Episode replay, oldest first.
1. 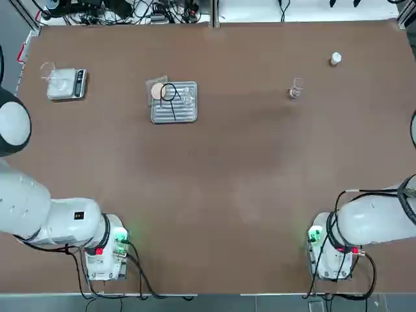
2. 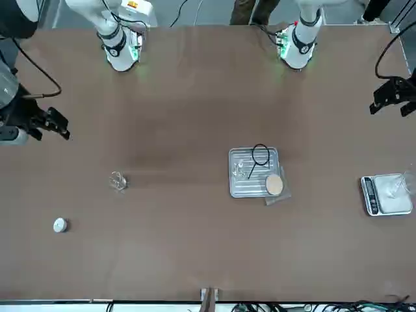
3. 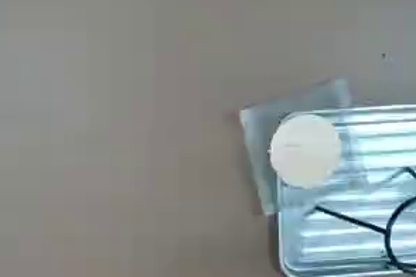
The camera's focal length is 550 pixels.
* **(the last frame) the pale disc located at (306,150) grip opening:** 8.5 cm
